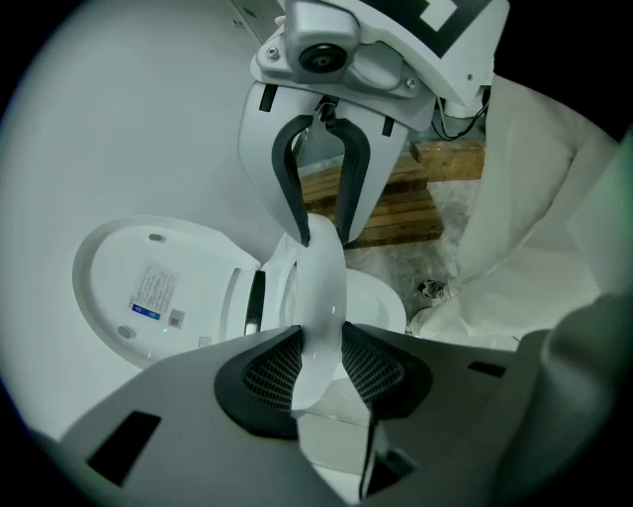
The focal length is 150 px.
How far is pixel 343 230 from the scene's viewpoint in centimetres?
11.0

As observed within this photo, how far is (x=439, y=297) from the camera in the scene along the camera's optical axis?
625 millimetres

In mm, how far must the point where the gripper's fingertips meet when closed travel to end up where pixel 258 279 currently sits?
456

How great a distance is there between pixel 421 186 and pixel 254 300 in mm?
1154

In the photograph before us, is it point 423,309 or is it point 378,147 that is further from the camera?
point 423,309

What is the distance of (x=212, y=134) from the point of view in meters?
0.511

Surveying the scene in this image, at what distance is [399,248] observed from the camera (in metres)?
0.867

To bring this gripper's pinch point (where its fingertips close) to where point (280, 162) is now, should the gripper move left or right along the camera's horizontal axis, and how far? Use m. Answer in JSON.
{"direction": "left", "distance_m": 0.029}

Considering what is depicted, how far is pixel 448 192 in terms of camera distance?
890 mm

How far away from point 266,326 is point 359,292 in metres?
0.331

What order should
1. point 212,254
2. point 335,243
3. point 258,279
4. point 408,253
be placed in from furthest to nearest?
point 408,253 → point 258,279 → point 212,254 → point 335,243

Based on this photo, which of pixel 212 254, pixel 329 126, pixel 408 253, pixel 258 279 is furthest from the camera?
pixel 408 253

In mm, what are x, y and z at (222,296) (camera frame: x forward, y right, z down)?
(437, -322, 150)

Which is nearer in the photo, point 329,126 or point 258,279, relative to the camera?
point 329,126

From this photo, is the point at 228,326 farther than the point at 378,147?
Yes

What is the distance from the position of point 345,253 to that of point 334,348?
3.011 ft

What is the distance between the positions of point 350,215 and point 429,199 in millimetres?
1055

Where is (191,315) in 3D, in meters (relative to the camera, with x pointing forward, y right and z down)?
(0.339, -0.371, 0.186)

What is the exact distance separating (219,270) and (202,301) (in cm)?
11.5

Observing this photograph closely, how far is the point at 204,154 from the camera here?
1.609ft

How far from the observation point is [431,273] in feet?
2.396

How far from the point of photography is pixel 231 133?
61.6cm

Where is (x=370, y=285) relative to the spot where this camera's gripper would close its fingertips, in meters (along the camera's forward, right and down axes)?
(0.364, 0.162, 0.060)

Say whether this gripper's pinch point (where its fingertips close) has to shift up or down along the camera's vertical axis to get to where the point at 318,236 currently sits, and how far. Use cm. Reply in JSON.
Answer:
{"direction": "up", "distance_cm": 6.6}

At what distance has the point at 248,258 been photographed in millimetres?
517

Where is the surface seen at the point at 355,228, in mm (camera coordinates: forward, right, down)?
(108, 27, -17)

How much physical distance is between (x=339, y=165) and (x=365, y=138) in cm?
128.1
